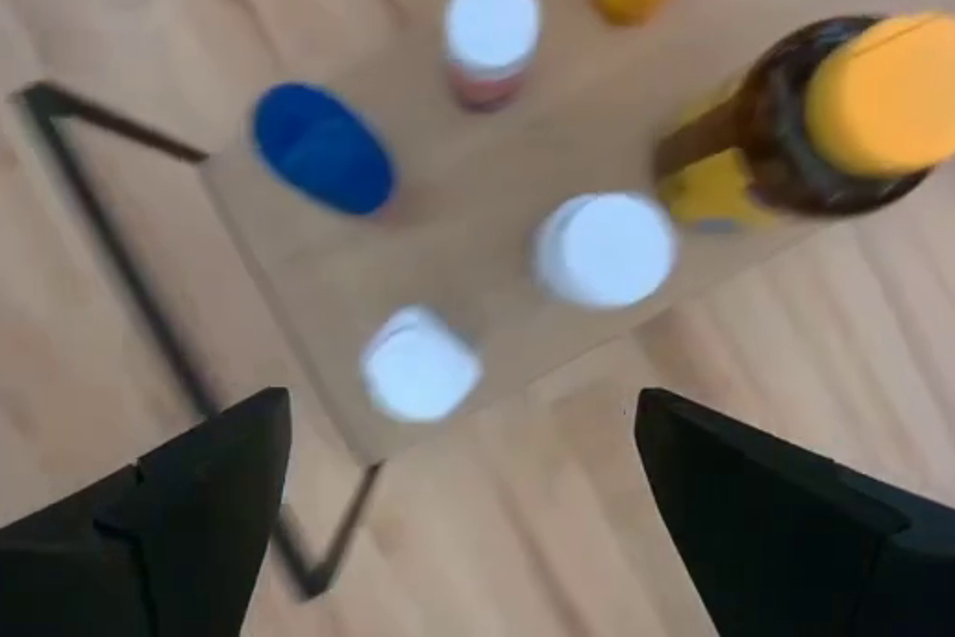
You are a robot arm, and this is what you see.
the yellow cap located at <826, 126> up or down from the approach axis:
Up
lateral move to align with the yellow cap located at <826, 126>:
Right by 122 millimeters
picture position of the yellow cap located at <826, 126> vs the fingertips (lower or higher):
Higher
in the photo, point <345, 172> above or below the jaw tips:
Above
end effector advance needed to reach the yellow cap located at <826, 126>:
104 millimeters
